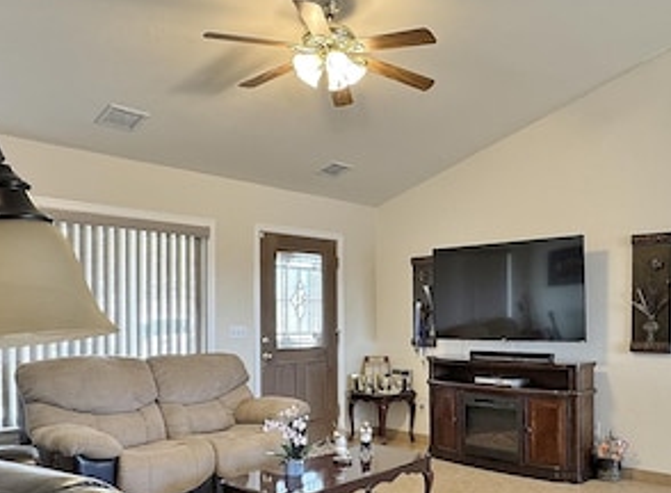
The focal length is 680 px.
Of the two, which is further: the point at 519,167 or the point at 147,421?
the point at 519,167

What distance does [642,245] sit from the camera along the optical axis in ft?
15.9

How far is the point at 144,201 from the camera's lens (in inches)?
219

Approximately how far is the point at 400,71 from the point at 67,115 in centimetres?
226

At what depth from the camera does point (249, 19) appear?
3950 mm

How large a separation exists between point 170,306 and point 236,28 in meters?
2.48

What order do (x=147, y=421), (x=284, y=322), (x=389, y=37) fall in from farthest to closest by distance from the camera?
(x=284, y=322) → (x=147, y=421) → (x=389, y=37)

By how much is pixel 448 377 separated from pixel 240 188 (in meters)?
2.44

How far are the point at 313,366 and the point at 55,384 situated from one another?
271cm

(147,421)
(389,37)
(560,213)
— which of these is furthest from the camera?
(560,213)

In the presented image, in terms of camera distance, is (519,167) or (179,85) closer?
(179,85)

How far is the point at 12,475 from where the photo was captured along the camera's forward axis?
1068 mm

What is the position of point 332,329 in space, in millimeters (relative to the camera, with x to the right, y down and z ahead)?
(-6, 840, 6750)

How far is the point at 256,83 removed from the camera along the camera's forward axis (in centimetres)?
395

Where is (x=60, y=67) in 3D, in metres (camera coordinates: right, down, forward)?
(-1.50, -0.97, 4.20)

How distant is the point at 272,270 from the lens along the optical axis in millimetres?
6363

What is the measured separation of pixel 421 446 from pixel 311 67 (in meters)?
4.00

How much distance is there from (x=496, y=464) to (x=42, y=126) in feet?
13.2

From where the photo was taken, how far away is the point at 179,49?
4161 mm

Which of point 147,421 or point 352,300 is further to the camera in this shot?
point 352,300

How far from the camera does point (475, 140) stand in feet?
19.4

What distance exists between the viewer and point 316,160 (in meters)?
5.94

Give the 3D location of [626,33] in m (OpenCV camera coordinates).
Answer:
(1.94, -1.40, 4.51)
